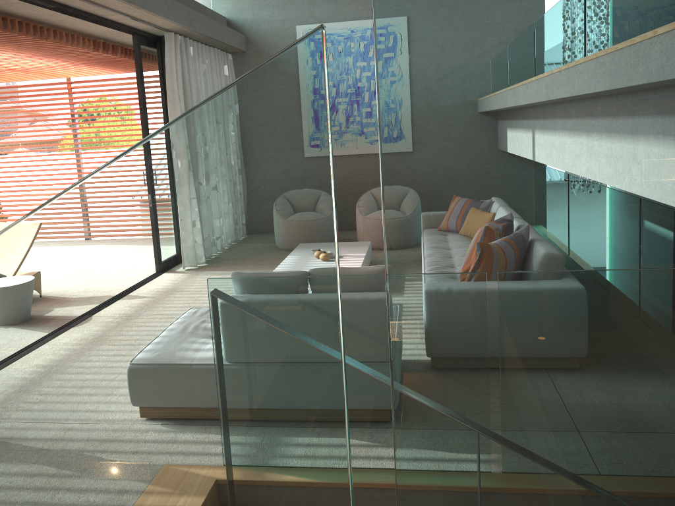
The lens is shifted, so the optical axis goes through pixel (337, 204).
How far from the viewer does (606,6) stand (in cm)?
49

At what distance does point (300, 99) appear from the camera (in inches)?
21.0

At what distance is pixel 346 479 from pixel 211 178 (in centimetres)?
33

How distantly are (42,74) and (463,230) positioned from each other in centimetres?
1006

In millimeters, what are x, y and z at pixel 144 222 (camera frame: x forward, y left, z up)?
(570, 189, -18)

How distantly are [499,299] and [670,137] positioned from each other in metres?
0.20

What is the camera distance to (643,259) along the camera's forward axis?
0.51 metres

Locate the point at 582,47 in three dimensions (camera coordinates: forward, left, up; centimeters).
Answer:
(49, -21, 13)

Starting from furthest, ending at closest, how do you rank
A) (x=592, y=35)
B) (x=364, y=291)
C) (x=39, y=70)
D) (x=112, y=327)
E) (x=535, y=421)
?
1. (x=39, y=70)
2. (x=364, y=291)
3. (x=112, y=327)
4. (x=535, y=421)
5. (x=592, y=35)

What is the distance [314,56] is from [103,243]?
0.28 metres

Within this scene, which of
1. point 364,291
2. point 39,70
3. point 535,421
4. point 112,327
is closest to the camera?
point 535,421

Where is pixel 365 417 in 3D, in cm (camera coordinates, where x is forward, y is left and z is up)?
(283, -14, -104)

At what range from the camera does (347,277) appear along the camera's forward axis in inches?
108

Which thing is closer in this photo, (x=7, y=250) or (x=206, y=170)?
(x=206, y=170)

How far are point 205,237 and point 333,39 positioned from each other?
8.87m

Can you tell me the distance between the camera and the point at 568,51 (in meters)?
0.49

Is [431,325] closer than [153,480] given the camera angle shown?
Yes

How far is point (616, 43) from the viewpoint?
489mm

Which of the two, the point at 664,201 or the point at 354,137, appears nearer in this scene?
the point at 664,201

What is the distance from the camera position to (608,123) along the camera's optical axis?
499mm

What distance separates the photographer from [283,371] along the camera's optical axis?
1.87ft

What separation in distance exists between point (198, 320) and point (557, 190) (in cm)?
36

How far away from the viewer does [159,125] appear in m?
7.49
